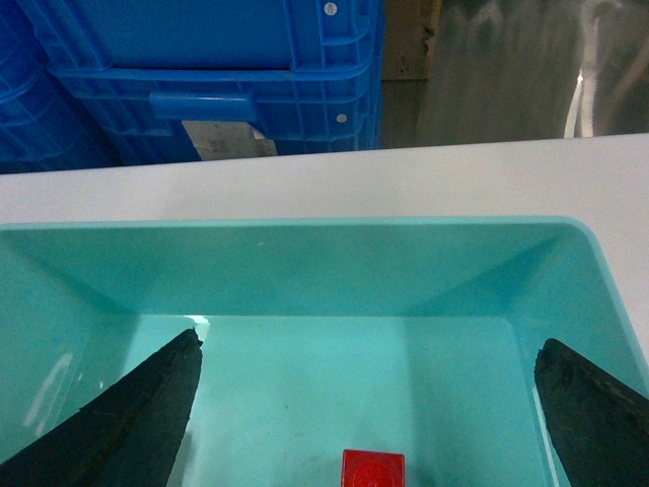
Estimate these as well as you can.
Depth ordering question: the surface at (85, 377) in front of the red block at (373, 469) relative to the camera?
Nope.

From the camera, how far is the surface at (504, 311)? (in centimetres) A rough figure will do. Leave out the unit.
26

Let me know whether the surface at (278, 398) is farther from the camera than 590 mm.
Nope.

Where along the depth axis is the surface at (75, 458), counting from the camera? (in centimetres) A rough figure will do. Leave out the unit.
6

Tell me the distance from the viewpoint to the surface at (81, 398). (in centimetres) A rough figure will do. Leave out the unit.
26

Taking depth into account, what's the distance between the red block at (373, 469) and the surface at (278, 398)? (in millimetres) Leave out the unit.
88

